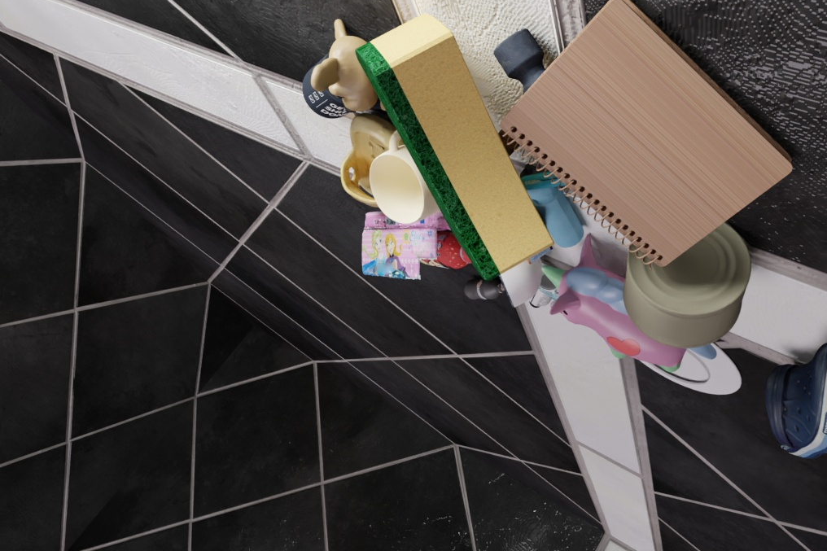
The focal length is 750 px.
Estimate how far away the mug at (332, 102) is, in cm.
94.2
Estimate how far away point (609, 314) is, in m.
0.908
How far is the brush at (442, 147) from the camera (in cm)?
75.5
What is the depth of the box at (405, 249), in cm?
115.3
